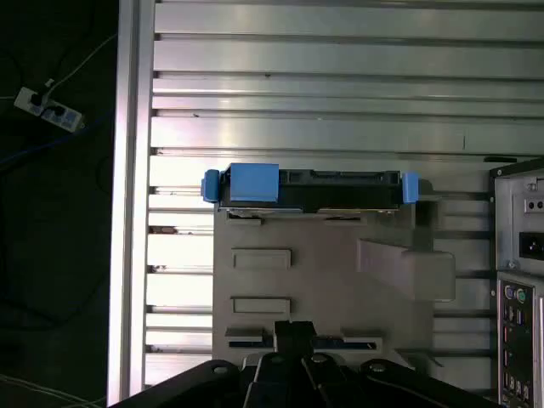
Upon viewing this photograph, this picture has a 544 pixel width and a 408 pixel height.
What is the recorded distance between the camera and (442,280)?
19.5 cm

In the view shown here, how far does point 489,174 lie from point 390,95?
130 millimetres

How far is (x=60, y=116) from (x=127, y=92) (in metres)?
1.020

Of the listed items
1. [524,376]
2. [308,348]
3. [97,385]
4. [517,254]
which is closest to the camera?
[308,348]

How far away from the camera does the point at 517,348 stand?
0.307m

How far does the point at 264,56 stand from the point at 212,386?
325mm

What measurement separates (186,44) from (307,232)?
0.755 ft

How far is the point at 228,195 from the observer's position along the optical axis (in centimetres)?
18.6

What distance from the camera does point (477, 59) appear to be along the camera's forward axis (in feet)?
1.137

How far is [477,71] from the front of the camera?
0.346 m

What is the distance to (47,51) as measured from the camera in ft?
3.876

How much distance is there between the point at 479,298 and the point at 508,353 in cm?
5.3

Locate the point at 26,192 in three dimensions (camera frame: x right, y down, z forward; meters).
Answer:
(-0.847, -0.053, 1.162)

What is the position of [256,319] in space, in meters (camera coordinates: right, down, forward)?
(-0.013, 0.108, 0.327)

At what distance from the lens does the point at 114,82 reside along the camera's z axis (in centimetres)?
118.1

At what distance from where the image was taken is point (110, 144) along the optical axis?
1.174 meters

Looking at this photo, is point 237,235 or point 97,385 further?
point 97,385

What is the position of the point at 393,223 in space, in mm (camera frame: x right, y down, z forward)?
(120, 16, 328)

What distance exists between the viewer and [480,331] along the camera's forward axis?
0.338 m

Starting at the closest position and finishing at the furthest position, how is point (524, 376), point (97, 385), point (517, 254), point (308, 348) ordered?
point (308, 348) < point (524, 376) < point (517, 254) < point (97, 385)

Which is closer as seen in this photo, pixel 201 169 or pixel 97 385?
pixel 201 169

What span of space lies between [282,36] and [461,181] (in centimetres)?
23.8

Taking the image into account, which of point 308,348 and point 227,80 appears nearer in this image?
point 308,348
